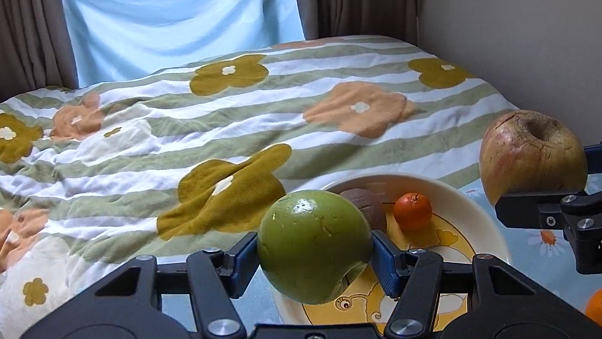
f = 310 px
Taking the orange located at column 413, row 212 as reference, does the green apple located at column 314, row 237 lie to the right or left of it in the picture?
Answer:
left
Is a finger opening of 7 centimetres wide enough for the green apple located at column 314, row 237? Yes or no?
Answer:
yes
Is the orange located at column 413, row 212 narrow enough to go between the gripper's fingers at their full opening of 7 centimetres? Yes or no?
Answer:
yes
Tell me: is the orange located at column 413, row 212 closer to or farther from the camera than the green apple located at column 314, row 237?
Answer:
farther
